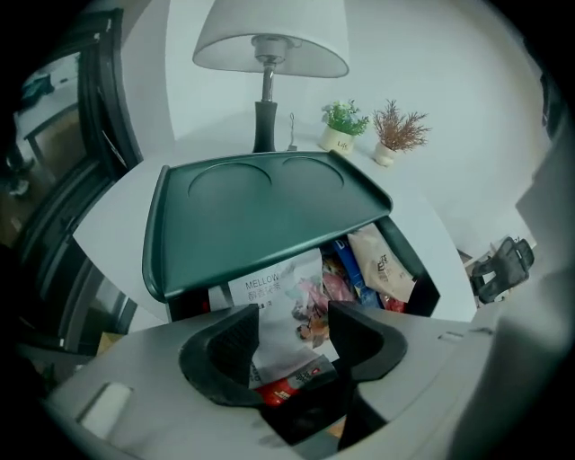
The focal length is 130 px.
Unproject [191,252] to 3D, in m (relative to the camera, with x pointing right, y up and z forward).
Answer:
(-0.064, -0.015, 0.077)

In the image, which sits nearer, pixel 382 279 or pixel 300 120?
pixel 382 279

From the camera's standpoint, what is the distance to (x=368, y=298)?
0.360 ft

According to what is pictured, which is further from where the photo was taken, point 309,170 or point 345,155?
point 345,155

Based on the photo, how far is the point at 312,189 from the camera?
0.140m

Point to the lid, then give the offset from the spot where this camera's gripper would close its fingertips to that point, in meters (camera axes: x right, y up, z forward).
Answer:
(251,210), offset (-0.039, 0.069, -0.002)

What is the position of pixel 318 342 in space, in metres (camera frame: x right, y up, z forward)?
(0.023, -0.089, 0.087)

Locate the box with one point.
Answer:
(415, 274)

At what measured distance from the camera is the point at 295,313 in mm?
92

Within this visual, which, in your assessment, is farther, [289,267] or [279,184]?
[279,184]

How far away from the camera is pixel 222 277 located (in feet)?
0.246

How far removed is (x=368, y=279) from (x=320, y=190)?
0.102 meters

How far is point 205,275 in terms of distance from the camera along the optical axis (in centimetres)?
7.2

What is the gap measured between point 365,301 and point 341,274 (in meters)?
0.035

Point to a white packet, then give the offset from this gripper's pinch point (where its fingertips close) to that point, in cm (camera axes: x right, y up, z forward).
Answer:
[286, 302], offset (-1.0, -0.1, -1.5)

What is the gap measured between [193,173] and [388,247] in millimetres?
242

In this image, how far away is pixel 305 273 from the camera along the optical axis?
0.109 m

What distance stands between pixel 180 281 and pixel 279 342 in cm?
8.1

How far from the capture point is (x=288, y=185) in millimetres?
136

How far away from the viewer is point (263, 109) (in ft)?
0.524
